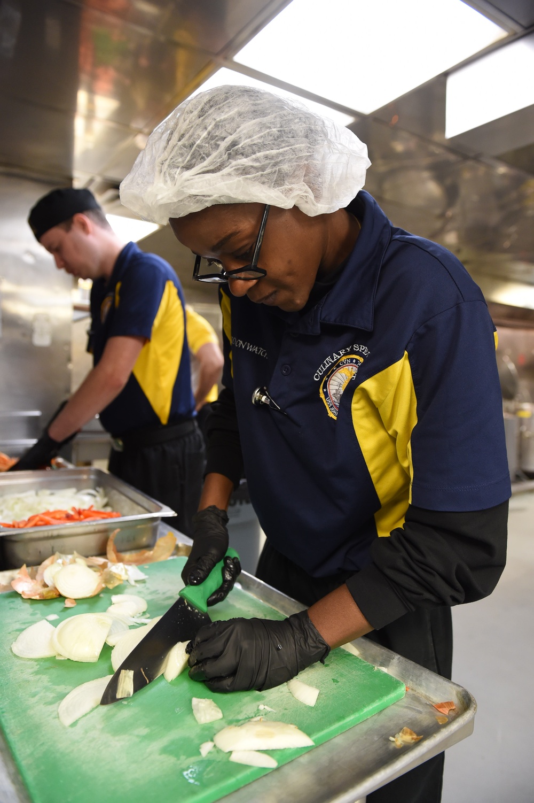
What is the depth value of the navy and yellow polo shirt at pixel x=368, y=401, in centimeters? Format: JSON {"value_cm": 87.6}
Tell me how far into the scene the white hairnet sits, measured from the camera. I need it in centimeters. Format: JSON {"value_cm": 82.0}
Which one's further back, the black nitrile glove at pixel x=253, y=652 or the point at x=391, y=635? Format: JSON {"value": "point at x=391, y=635"}
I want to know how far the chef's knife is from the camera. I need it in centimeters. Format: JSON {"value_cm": 85.3}
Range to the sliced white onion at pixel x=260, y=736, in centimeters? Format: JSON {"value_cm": 69.7}
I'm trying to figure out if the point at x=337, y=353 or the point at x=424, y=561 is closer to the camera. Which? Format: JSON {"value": "point at x=424, y=561"}
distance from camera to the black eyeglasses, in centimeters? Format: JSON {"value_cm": 84.8}
